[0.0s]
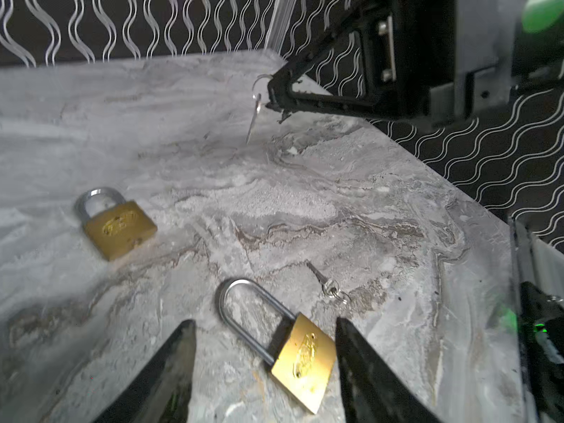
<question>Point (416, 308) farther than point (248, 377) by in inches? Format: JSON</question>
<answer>{"value_in": 4.3}</answer>
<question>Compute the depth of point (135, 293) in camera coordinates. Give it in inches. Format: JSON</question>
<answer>{"value_in": 7.9}</answer>
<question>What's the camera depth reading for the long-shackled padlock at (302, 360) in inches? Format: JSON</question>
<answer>{"value_in": 8.2}</answer>
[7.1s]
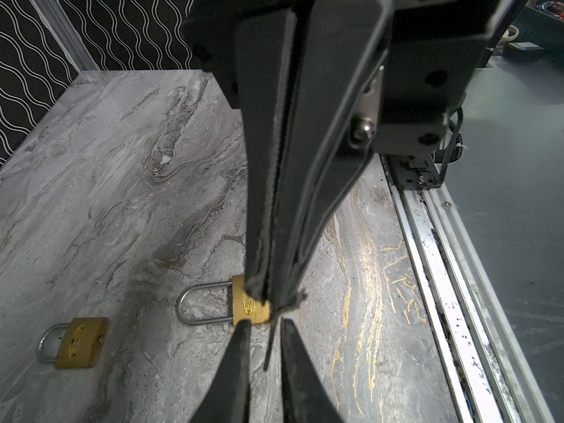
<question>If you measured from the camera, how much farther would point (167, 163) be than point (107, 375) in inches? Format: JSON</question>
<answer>{"value_in": 6.1}</answer>
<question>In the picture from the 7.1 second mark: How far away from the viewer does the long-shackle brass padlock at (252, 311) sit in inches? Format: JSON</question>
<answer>{"value_in": 11.4}</answer>
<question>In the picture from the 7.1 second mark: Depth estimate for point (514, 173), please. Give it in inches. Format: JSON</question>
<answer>{"value_in": 16.5}</answer>
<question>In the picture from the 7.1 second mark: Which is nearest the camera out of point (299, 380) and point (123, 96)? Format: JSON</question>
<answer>{"value": "point (299, 380)"}</answer>
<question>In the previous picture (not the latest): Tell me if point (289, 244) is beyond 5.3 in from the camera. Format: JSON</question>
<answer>{"value": true}</answer>
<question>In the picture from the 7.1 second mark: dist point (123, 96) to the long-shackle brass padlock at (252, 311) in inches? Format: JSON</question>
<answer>{"value_in": 21.5}</answer>
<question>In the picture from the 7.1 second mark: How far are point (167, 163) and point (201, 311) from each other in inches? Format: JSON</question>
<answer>{"value_in": 10.2}</answer>
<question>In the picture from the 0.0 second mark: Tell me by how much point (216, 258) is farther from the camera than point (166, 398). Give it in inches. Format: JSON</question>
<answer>{"value_in": 6.9}</answer>
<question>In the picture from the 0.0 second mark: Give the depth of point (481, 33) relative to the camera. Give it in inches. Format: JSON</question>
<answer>{"value_in": 3.7}</answer>
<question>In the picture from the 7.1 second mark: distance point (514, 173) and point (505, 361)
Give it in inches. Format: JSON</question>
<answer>{"value_in": 11.5}</answer>
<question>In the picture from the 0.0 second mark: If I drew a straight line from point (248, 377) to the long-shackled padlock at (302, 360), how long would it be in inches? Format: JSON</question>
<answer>{"value_in": 1.8}</answer>
